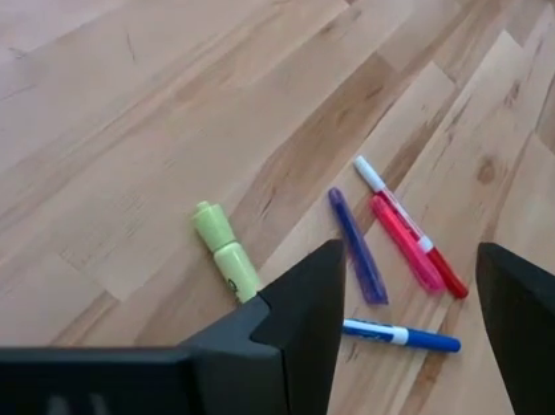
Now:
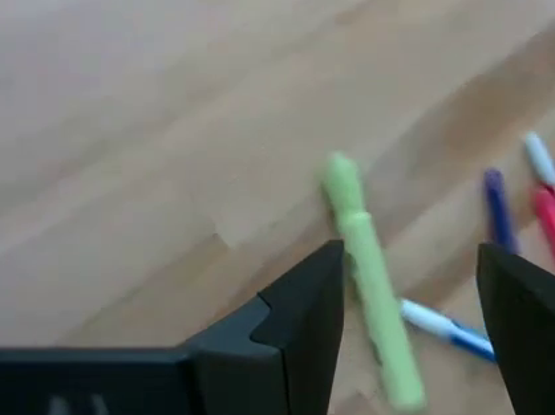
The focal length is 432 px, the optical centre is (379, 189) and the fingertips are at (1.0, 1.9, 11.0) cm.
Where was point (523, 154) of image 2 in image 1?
[355, 173]
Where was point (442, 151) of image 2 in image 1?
[290, 183]
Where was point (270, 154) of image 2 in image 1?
[142, 215]
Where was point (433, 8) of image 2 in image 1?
[259, 73]
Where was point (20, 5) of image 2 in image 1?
out of view
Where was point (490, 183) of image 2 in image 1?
[334, 200]
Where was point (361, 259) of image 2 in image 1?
[240, 281]
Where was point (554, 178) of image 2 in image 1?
[383, 186]
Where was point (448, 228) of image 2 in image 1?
[308, 242]
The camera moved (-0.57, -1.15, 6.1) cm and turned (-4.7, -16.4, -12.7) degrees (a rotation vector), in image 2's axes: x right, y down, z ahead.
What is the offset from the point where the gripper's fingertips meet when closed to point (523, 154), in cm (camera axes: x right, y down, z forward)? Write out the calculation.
In image 1: (355, 173)
Lens distortion: small
Corrected for the turn = (355, 173) rotated by (4.7, 16.4, 12.7) degrees = (488, 145)
Shift in x = 488 - 523 = -35 px
Pixels from centre = 488 - 379 = 109 px
Depth = (focal length · move right - pixels from centre · move ahead) / shift = (432 · (-0.57) - 109 · 6.1) / (-35) = (-246.24 - 664.9) / (-35) = -911.14 / (-35) = 26.0 cm
Right of the camera = (x - centre x) · depth / focal length = (523 - 379) · 26.0 / 432 = 8.7 cm
Down from the camera = (y - centre y) · depth / focal length = (154 - 189) · 26.0 / 432 = -2.1 cm
From the fingertips = (right, down, depth) - fingertips = (8.7, -2.1, 26.0) - (1.0, 1.9, 11.0) = (7.7, -4.0, 15.0) cm
Would the fingertips close on that exact spot? no
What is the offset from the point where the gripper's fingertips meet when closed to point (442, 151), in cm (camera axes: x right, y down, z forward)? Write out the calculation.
In image 1: (290, 183)
Lens distortion: small
Corrected for the turn = (290, 183) rotated by (4.7, 16.4, 12.7) degrees = (421, 142)
Shift in x = 421 - 442 = -21 px
Pixels from centre = 421 - 379 = 42 px
Depth = (focal length · move right - pixels from centre · move ahead) / shift = (432 · (-0.57) - 42 · 6.1) / (-21) = (-246.24 - 256.2) / (-21) = -502.44 / (-21) = 23.9 cm
Right of the camera = (x - centre x) · depth / focal length = (442 - 379) · 23.9 / 432 = 3.5 cm
Down from the camera = (y - centre y) · depth / focal length = (151 - 189) · 23.9 / 432 = -2.1 cm
From the fingertips = (right, down, depth) - fingertips = (3.5, -2.1, 23.9) - (1.0, 1.9, 11.0) = (2.5, -4.0, 12.9) cm
Would the fingertips close on that exact spot? no
